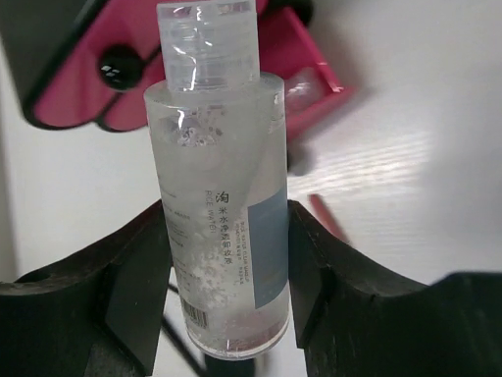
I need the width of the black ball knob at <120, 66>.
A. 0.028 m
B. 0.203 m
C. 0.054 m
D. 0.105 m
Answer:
A
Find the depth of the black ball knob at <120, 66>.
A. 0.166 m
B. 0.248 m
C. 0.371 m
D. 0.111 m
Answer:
B
